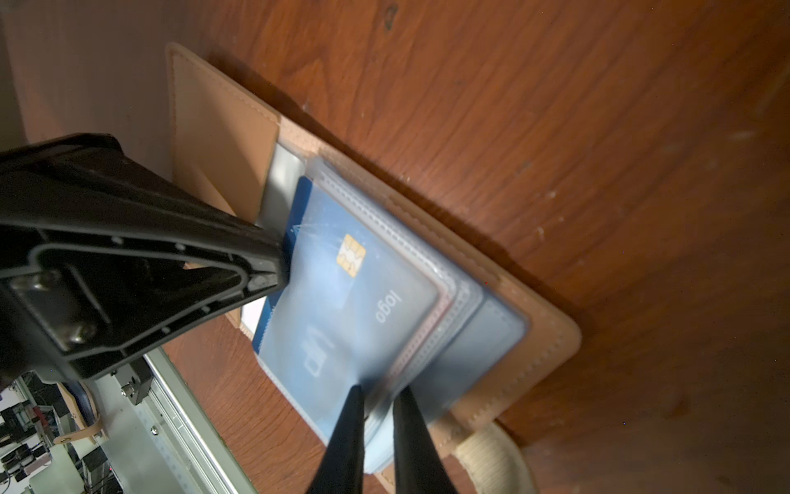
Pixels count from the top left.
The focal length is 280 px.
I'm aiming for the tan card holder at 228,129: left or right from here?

left

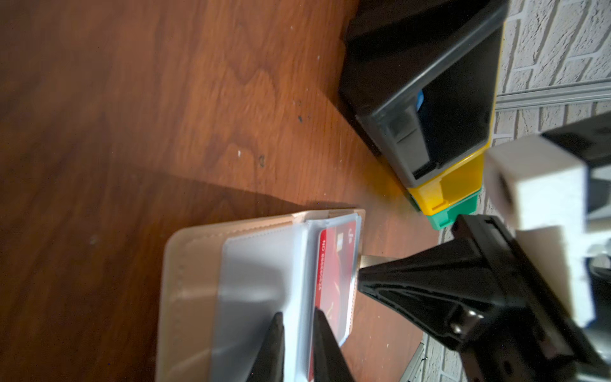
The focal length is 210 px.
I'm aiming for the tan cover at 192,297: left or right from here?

left

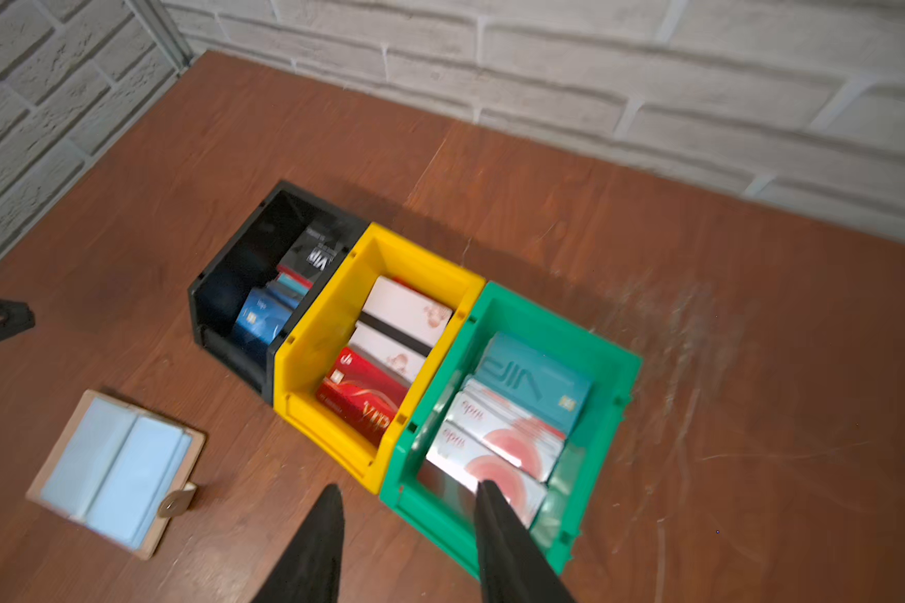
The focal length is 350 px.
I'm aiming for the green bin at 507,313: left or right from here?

right

